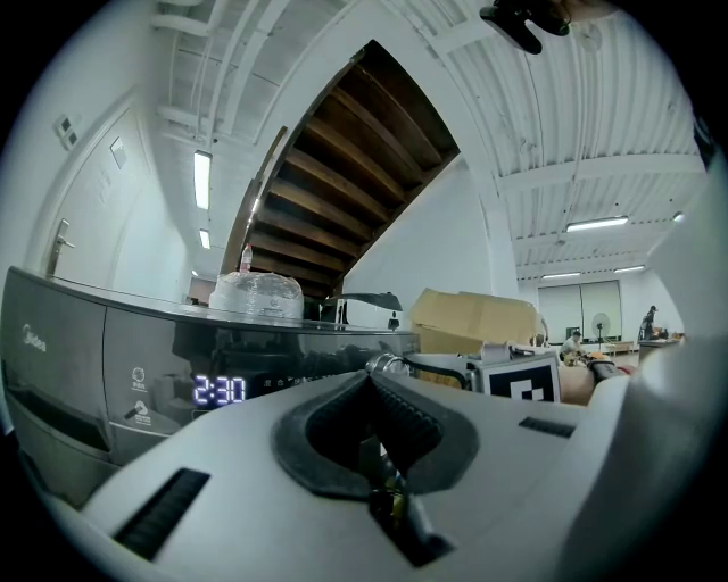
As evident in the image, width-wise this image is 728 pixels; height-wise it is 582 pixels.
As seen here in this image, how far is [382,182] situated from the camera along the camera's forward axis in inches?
55.58

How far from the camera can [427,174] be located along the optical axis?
1505mm

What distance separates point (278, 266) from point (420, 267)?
151.0cm

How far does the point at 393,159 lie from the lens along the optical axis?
129.5 centimetres

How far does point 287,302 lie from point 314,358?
3.009ft

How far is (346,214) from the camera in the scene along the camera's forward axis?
1649 mm

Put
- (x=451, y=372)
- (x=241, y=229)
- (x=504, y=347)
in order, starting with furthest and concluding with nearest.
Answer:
(x=241, y=229) > (x=451, y=372) > (x=504, y=347)

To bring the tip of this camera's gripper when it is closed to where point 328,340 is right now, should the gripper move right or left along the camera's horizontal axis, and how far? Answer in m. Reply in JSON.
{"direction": "left", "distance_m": 0.045}

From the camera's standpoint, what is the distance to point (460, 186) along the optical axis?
139.7 cm

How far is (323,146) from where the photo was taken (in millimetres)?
1059

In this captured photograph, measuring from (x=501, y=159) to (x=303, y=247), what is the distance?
2.45 metres

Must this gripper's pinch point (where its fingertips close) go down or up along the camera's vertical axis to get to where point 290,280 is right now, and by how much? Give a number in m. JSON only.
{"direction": "up", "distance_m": 0.110}

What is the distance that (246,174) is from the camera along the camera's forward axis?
1696 mm

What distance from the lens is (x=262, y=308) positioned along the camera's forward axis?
86.1cm

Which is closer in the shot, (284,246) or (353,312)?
(353,312)

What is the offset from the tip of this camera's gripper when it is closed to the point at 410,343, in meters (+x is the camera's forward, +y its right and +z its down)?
(0.151, 0.062, 0.034)

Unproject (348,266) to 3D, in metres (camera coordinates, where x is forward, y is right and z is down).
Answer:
(2.150, -0.220, -0.287)

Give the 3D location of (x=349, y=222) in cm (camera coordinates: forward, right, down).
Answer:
(168.6, -16.6, -68.7)

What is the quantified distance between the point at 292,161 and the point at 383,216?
1.02 meters

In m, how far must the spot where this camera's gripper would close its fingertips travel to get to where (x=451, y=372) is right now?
0.11

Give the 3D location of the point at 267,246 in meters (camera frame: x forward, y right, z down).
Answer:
(1.531, -0.965, -0.425)

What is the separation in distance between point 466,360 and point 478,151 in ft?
6.04

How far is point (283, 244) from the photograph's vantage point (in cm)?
164.0

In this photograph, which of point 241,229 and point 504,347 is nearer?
point 504,347

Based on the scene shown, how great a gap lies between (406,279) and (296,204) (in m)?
1.22

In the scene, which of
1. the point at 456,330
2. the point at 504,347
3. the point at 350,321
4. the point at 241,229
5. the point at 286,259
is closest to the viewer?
the point at 504,347

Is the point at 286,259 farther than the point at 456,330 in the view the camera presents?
Yes
